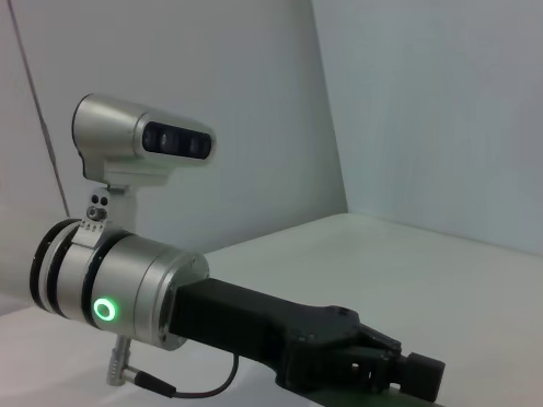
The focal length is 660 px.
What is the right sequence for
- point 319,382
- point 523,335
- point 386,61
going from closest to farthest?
point 319,382 → point 523,335 → point 386,61

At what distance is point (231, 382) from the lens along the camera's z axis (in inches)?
19.63

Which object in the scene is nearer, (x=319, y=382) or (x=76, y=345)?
(x=319, y=382)

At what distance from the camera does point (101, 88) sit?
796 mm

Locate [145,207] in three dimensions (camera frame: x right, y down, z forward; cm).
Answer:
(-16.0, 0.5, 84.8)

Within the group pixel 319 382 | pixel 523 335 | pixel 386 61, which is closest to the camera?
pixel 319 382

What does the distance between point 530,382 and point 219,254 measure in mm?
496

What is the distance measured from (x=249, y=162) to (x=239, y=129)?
0.05 meters

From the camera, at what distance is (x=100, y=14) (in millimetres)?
782

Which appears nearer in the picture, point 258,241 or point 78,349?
point 78,349

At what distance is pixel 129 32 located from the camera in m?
0.80

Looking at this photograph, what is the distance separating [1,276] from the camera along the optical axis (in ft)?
1.28

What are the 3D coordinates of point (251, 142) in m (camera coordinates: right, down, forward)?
(-0.027, -0.082, 0.900)

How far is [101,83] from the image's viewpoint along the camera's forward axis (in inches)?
31.31

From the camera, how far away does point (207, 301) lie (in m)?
0.36

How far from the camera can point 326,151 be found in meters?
0.96

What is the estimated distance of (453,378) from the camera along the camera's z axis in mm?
444

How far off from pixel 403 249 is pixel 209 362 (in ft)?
0.93

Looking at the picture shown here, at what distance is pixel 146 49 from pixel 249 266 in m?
0.29

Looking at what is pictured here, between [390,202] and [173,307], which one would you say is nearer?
[173,307]

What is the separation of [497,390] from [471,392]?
0.65 inches

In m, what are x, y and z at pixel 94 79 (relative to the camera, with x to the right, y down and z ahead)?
(-0.205, -0.145, 0.791)

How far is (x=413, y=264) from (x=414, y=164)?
147 millimetres
